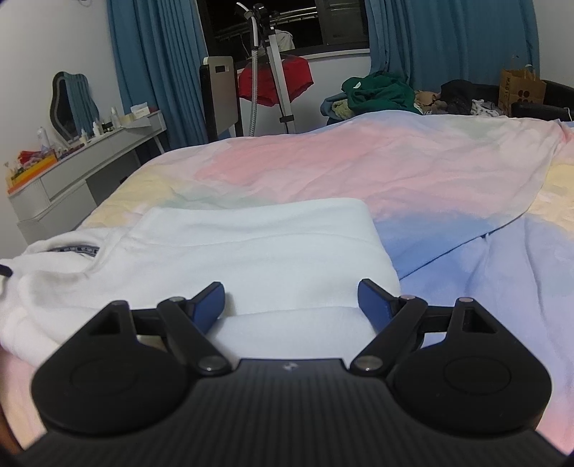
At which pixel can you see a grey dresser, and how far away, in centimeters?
[72,180], 98.9 centimeters

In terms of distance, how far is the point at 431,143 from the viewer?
46.8 centimetres

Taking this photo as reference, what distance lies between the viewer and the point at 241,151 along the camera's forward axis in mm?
577

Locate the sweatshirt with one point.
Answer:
(251, 244)

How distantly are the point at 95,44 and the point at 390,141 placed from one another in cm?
221.9

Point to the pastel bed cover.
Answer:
(359, 169)

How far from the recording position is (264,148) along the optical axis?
579 mm

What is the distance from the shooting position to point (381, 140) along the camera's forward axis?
0.500 m

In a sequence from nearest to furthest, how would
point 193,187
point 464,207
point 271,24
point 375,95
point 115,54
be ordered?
point 464,207
point 193,187
point 271,24
point 375,95
point 115,54

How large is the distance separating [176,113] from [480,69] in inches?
85.07

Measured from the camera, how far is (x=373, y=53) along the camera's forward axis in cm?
133.8

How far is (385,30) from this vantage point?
1.206 meters

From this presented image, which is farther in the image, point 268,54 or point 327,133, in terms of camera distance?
point 268,54

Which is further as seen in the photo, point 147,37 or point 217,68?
point 147,37

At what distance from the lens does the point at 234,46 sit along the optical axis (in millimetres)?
1921

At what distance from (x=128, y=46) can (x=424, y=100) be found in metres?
2.140

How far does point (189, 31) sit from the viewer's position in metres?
1.387

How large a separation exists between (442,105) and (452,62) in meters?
0.476

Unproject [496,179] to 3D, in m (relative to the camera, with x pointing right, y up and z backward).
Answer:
(0.344, 0.076, -0.354)

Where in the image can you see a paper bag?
(520, 90)

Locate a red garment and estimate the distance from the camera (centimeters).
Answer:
(297,74), 125.4 centimeters

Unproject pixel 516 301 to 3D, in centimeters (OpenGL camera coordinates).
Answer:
(19.7, -6.8, -16.8)
